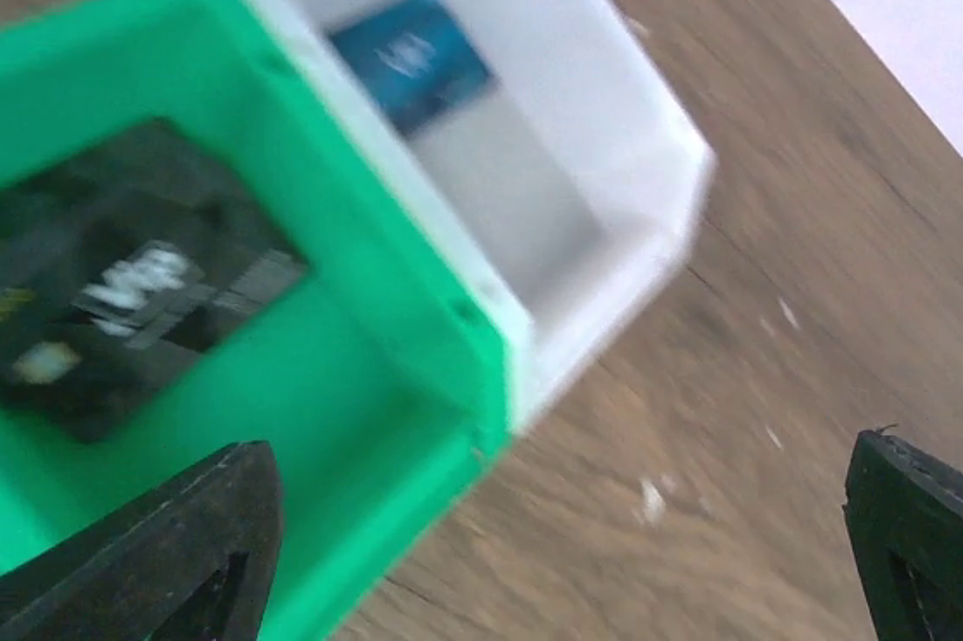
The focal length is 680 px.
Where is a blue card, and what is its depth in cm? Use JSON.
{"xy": [410, 59], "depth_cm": 29.2}
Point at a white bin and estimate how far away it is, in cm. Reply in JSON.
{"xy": [590, 140], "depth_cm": 30.2}
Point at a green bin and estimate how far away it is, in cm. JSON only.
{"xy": [346, 382], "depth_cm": 25.2}
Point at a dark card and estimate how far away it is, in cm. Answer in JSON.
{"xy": [139, 279], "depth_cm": 21.7}
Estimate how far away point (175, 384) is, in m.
0.224
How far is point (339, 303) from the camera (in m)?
0.256
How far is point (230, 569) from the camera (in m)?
0.083
